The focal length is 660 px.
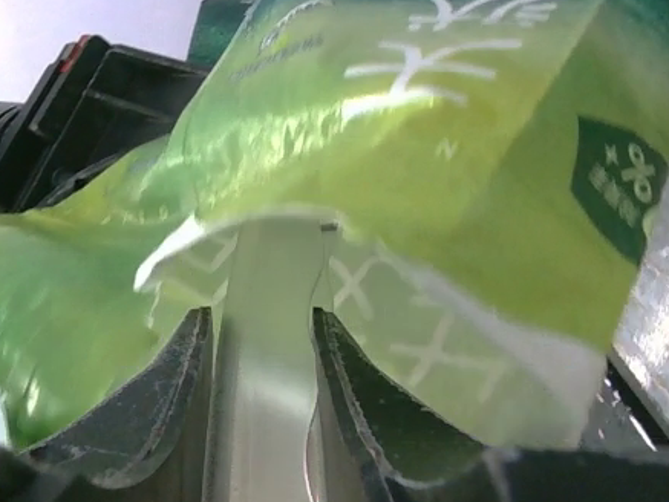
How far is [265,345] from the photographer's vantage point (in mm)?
128

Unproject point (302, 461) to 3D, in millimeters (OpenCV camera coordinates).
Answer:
(-6, 37, 116)

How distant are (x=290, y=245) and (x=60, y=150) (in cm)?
17.6

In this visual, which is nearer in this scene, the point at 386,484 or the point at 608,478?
the point at 608,478

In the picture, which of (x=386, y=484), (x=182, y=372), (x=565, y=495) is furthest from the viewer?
(x=182, y=372)

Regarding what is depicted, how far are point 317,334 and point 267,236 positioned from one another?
0.024 m

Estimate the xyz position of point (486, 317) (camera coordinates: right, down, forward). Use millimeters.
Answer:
(28, 13, 128)

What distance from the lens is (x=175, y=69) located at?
0.869 ft

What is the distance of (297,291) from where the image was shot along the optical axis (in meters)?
0.134

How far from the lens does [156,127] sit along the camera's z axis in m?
0.262

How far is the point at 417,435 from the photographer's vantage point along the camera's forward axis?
0.263 ft

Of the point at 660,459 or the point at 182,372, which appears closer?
the point at 660,459

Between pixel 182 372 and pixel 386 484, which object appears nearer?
pixel 386 484

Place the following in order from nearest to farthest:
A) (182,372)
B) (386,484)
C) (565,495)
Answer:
(565,495)
(386,484)
(182,372)

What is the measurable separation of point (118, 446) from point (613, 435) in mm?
443

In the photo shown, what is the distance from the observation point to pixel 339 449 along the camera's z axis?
8.8 centimetres

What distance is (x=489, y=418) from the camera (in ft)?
0.419

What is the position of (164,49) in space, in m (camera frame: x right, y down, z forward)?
(-0.192, -0.228, 0.727)

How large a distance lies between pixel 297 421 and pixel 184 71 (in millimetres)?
184

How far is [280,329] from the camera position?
130 millimetres

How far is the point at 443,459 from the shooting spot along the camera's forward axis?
7.2 centimetres

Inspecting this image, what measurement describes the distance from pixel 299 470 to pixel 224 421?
0.016 metres
